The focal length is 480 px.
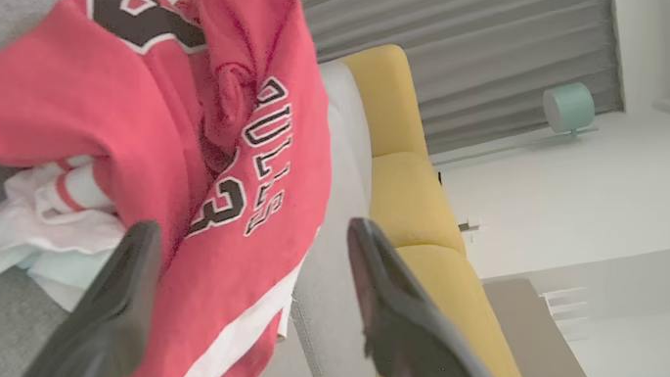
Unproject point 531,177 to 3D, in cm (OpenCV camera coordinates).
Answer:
(111.4, -6.0, 298.1)

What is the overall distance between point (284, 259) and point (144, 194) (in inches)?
3.97

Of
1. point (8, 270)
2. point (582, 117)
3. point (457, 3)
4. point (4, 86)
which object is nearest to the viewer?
point (4, 86)

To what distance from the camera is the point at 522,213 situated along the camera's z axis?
8.379 feet

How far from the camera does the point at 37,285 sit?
14.8 cm

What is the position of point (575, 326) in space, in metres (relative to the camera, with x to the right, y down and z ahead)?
(0.927, 0.541, 2.022)

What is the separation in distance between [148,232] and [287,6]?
4.44 inches

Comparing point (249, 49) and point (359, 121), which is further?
point (359, 121)

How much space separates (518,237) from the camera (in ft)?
7.693

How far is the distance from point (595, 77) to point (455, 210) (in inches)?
68.32

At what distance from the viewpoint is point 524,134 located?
3.808m

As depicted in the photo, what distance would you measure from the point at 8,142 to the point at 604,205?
2698 mm

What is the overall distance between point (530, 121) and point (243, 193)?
155.71 inches

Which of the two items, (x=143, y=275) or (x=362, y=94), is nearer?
(x=143, y=275)

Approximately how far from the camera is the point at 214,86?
0.182 meters

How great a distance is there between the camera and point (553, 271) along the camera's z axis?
2.040 meters

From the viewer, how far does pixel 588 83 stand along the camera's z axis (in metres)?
3.724

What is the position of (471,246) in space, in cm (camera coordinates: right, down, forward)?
(62.3, 27.0, 235.7)

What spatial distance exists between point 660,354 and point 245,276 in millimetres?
2126

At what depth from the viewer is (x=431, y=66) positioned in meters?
3.696

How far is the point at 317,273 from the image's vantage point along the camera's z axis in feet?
2.394

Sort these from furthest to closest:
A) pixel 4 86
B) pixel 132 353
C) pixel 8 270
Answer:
pixel 8 270 > pixel 4 86 > pixel 132 353

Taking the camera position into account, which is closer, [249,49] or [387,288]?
[387,288]
